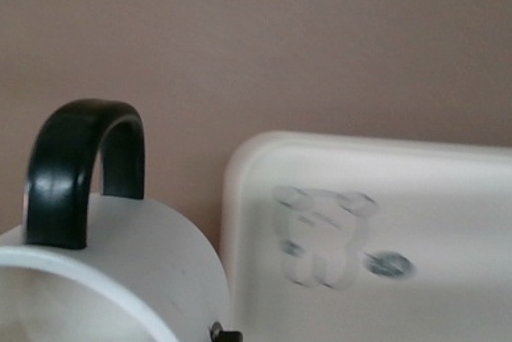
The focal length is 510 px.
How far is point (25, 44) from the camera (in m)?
0.344
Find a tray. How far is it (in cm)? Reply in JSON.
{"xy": [467, 293], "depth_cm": 32.2}
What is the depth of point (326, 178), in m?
0.326
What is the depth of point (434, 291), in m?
0.325
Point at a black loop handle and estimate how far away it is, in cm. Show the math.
Location: (89, 126)
Edge pixels: (80, 249), (90, 99)
Span in the image = √((90 − 80)² + (249 − 99)²) = 150 px
Real span ≈ 4.4 cm
Depth = focal length × real span ÷ span in the image = 510 × 4.4 ÷ 150 = 15.0 cm
